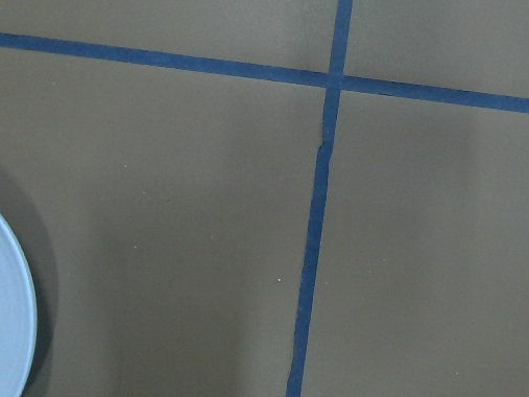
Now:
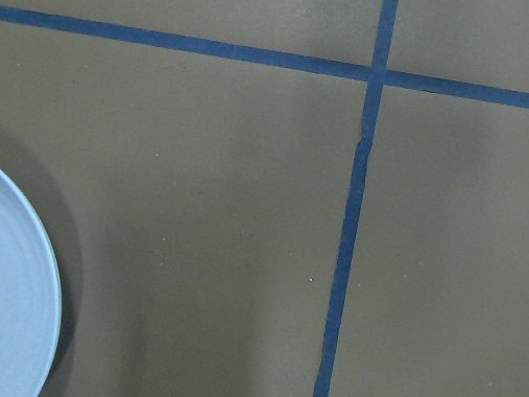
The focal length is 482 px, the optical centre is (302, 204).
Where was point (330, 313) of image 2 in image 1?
[299, 312]
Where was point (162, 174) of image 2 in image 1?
[131, 184]
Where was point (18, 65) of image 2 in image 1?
out of view
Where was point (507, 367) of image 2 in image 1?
[472, 356]
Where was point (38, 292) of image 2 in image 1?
[14, 303]
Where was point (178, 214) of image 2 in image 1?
[149, 222]
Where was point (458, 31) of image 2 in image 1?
[410, 36]
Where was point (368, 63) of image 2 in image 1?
[326, 69]
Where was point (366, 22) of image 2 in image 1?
[322, 31]
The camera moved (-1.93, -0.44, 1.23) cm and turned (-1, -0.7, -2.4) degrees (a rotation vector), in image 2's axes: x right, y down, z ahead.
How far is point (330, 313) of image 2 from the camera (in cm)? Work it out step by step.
Same point in image 1: (299, 312)
Lens distortion: small
With the camera's turn undone = (299, 312) rotated by (1, 0.7, 2.4) degrees = (301, 303)
Disparity in x = 301 - 330 = -29 px
Pixels from centre = 301 - 302 = -1 px
Depth = (focal length · move right - pixels from centre · move ahead) / disparity = (482 · (-1.93) - (-1) · 1.23) / (-29) = (-930.26 - (-1.23)) / (-29) = -929.03 / (-29) = 32.0 cm
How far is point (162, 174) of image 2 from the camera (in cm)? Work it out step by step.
Same point in image 1: (131, 184)
Lens distortion: small
With the camera's turn undone = (131, 184) rotated by (1, 0.7, 2.4) degrees = (139, 169)
Disparity in x = 139 - 162 = -23 px
Pixels from centre = 139 - 302 = -163 px
Depth = (focal length · move right - pixels from centre · move ahead) / disparity = (482 · (-1.93) - (-163) · 1.23) / (-23) = (-930.26 - (-200.49)) / (-23) = -729.77 / (-23) = 31.7 cm
